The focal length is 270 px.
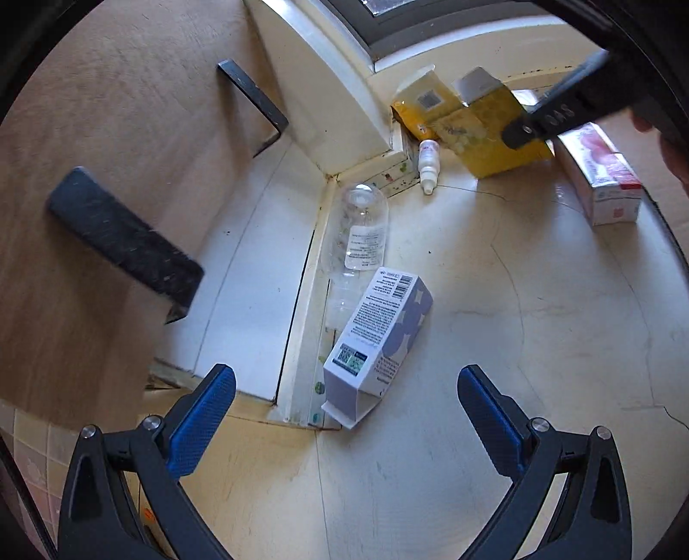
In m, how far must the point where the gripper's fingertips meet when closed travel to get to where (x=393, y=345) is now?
0.065

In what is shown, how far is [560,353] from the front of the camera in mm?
128

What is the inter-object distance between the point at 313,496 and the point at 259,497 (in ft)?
0.243

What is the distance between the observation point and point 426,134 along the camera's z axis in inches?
10.96

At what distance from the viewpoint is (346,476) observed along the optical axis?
0.170 m

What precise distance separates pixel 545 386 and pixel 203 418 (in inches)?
7.28

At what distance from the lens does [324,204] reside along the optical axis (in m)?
0.265

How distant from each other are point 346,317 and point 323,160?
6.38 inches

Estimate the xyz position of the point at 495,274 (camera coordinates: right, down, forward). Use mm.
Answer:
(120, -14, 186)

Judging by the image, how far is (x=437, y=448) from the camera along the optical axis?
0.148m

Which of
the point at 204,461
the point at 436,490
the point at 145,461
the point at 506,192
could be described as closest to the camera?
the point at 145,461

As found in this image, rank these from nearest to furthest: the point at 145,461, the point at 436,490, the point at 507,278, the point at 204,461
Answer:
1. the point at 145,461
2. the point at 436,490
3. the point at 507,278
4. the point at 204,461

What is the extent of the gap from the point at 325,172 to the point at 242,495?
1.196 ft

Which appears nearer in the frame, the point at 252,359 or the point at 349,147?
the point at 252,359

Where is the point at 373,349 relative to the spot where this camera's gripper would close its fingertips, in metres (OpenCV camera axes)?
(0.021, 0.005, 0.049)

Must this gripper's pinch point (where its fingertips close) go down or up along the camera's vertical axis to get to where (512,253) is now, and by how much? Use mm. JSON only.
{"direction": "up", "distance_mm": 66}

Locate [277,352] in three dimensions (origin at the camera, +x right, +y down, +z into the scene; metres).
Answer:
(-0.049, 0.044, 0.189)

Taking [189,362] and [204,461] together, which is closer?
[189,362]

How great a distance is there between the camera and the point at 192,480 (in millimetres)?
263

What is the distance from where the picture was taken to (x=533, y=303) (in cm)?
15.6

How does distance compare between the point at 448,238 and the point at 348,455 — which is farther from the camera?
the point at 448,238

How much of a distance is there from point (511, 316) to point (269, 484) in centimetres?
25.8

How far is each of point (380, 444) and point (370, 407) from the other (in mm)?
30

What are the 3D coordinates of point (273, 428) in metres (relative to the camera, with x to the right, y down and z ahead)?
(-0.070, 0.137, 0.235)

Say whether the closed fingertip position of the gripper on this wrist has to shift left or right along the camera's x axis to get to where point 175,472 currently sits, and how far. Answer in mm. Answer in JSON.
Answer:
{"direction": "left", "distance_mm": 49}

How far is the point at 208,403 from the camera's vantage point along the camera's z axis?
0.271 ft

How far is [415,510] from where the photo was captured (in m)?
0.129
